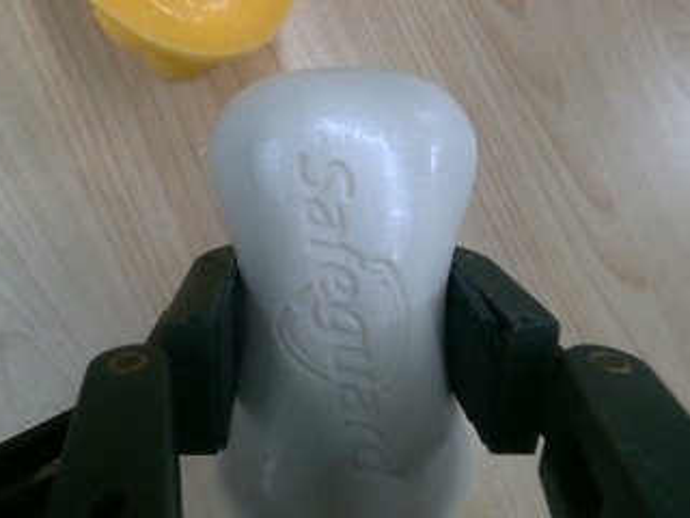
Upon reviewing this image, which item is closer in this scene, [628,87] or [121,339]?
[121,339]

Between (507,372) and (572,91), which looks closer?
(507,372)

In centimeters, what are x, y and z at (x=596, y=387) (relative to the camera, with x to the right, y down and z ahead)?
(3.4, 1.7, 6.7)

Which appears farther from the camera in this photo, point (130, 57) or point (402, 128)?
point (130, 57)

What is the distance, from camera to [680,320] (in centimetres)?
19.8

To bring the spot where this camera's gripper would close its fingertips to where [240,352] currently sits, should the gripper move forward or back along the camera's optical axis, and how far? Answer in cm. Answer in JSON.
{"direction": "back", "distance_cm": 2.5}

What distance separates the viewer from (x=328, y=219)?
78 mm

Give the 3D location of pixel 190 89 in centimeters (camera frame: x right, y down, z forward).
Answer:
(-5.5, -6.1, 16.3)

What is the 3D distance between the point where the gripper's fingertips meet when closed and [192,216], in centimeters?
7.6

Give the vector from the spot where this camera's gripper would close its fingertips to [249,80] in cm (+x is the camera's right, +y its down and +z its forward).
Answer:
(-3.3, -7.1, 5.4)

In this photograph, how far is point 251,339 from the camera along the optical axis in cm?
8.5

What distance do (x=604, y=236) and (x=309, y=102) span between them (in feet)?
0.516

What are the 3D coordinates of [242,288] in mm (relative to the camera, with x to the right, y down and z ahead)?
(-19, 5, 87)

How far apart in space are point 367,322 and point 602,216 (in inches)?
5.89

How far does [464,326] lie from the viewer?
0.085m

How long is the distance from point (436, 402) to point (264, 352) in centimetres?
3.2

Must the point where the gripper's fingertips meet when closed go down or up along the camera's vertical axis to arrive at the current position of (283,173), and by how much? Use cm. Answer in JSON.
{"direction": "up", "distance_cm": 2.0}

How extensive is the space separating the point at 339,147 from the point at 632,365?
0.055 metres

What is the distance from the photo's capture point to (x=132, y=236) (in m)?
0.160

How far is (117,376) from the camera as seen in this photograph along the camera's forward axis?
0.063 metres

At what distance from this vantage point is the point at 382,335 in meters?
0.081

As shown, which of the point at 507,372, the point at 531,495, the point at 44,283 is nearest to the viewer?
the point at 507,372

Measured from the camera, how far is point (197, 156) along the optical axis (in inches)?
6.44

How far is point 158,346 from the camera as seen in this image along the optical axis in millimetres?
69

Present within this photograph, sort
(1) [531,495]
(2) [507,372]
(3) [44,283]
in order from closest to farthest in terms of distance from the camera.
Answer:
(2) [507,372], (3) [44,283], (1) [531,495]

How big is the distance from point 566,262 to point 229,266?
0.147m
